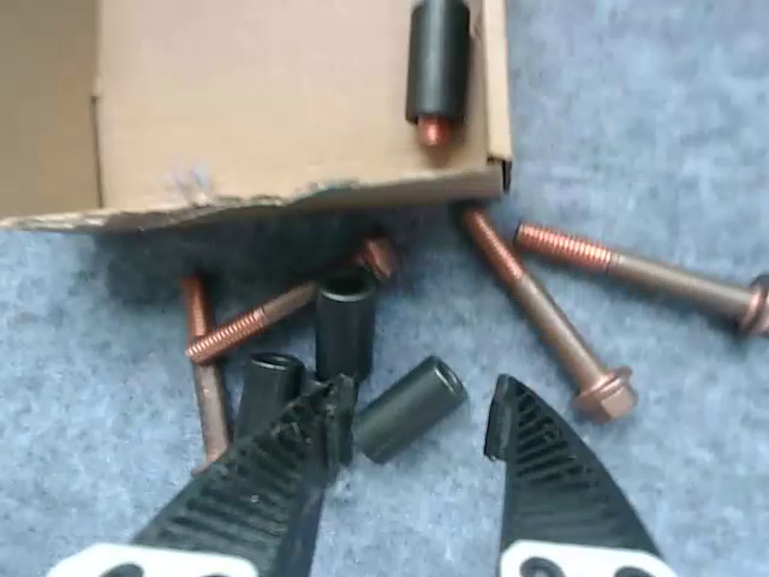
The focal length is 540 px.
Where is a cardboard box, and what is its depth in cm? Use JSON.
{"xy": [288, 108], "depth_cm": 18.1}
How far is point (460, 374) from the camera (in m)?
0.171
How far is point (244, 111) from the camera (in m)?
0.185
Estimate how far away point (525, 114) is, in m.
0.167
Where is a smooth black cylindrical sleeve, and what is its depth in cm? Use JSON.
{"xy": [409, 411], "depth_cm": 15.9}
